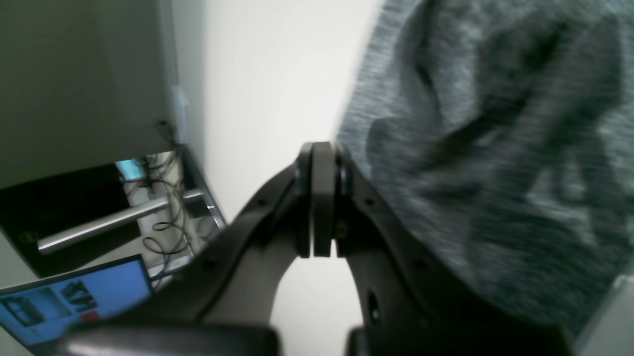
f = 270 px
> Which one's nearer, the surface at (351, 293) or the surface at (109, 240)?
The surface at (351, 293) is closer.
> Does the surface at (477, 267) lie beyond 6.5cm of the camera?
Yes.
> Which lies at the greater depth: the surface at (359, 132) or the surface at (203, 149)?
My answer is the surface at (203, 149).
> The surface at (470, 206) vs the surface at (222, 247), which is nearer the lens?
The surface at (222, 247), I think.
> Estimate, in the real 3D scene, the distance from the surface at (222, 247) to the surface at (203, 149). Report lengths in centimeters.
52.1cm or so.
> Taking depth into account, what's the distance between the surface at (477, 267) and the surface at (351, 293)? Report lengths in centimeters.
Somewhere around 14.6cm.
